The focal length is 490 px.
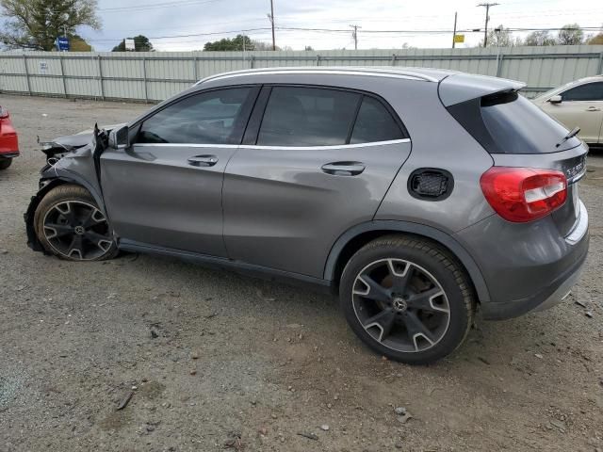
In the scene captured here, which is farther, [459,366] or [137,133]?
[137,133]

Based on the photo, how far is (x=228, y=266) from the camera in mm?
3604

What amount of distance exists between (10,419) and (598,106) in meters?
11.0

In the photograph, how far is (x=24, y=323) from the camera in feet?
11.2

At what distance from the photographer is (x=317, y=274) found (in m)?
3.21

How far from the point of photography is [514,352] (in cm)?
319

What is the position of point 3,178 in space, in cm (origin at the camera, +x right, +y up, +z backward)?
(-467, 74, -773)

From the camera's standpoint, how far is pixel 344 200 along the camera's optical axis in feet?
9.64

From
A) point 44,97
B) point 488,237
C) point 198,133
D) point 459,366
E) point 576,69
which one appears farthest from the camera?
point 44,97

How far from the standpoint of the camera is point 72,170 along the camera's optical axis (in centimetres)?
421

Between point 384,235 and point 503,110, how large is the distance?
100 cm

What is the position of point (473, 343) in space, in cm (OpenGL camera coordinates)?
(114, -78, -328)

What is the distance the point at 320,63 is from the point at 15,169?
533 inches

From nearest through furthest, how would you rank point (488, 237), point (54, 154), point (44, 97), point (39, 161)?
point (488, 237) < point (54, 154) < point (39, 161) < point (44, 97)

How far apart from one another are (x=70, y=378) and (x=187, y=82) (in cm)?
2091

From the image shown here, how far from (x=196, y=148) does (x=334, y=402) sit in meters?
1.99

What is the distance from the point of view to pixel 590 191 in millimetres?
7355

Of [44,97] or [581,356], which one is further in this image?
[44,97]

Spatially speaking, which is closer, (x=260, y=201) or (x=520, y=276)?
(x=520, y=276)

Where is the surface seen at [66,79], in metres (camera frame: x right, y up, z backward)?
(-12.29, 7.66, -25.80)

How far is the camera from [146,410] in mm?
2611

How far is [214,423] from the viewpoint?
8.27 ft

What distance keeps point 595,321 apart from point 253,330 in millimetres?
2453
